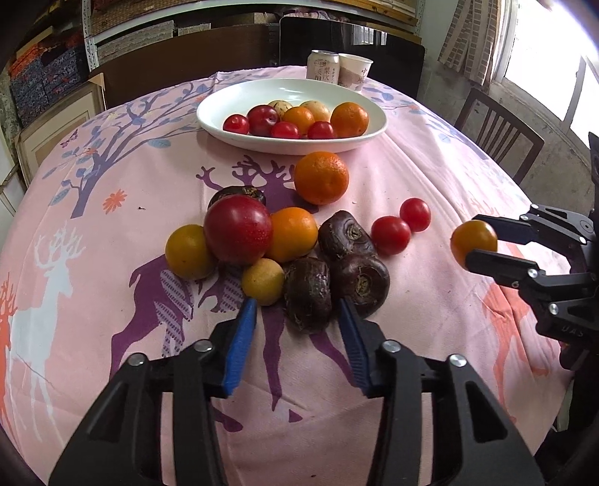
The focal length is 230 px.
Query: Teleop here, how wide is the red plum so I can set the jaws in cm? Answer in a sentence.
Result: Edge to edge, the red plum spans 3.9 cm.
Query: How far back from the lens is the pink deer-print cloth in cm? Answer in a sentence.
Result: From where the picture was taken, the pink deer-print cloth is about 17.8 cm away.
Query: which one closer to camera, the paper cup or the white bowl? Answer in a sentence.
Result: Between the paper cup and the white bowl, the one more in the foreground is the white bowl.
